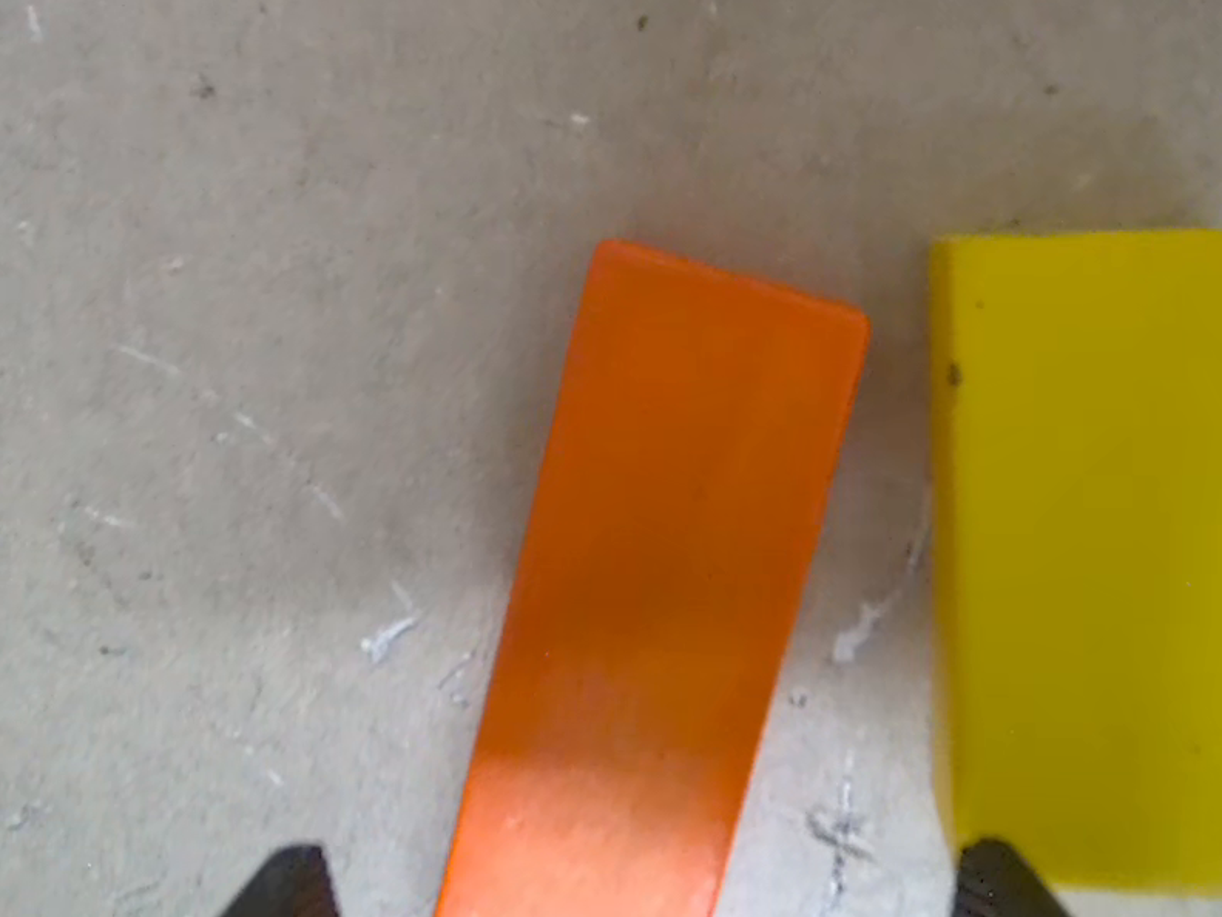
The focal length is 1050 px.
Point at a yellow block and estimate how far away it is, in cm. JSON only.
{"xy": [1107, 343], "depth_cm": 9.8}
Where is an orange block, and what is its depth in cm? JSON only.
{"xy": [705, 395], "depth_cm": 10.5}
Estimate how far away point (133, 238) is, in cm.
12.6
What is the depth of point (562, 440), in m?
0.108
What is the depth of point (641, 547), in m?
0.107
